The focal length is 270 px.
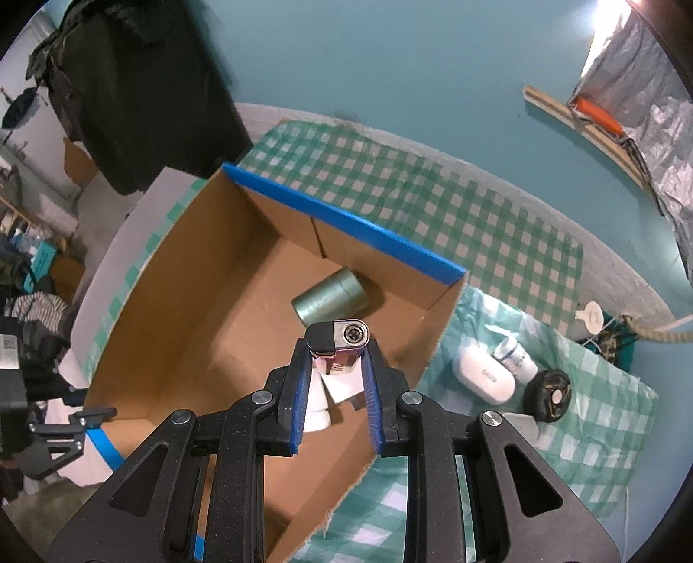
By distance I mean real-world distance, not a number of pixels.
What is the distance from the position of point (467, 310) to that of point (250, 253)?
0.826ft

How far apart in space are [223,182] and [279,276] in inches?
4.71

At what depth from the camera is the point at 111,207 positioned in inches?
46.79

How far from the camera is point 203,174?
0.981 metres

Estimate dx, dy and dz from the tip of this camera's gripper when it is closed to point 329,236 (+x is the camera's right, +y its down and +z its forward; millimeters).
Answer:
(-6, -74, 98)

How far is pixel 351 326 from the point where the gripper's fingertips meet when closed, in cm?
2.7

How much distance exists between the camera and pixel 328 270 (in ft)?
0.939

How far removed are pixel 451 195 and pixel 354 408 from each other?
64.6 cm

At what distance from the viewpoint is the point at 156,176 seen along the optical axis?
0.807 meters

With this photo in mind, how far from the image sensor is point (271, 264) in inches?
11.68

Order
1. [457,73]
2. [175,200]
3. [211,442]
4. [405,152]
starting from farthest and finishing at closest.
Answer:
[405,152] > [457,73] > [175,200] > [211,442]

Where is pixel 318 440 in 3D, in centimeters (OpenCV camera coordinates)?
(-1.7, 15.8, 22.8)

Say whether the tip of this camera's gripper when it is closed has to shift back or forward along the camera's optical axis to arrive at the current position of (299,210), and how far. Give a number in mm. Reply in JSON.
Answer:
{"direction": "forward", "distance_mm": 81}

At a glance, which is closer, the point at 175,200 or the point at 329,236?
the point at 329,236

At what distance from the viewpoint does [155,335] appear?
0.226 m

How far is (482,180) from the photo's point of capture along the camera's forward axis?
662 mm

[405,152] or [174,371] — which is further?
[405,152]

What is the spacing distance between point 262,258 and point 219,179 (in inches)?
4.34

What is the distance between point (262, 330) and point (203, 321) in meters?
0.078

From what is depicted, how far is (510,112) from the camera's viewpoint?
43.4 centimetres

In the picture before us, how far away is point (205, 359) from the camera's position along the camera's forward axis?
0.876 feet

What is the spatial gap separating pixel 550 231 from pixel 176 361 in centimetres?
93.7

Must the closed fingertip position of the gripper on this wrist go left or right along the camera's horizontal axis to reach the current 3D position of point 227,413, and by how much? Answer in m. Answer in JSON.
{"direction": "left", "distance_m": 0.034}

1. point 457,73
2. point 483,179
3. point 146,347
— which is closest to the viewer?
point 146,347

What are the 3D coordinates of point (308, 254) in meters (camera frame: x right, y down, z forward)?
(-0.030, -0.028, 0.296)

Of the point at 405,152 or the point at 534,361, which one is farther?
the point at 405,152

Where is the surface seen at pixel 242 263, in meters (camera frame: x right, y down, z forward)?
(-0.110, -0.020, 0.302)
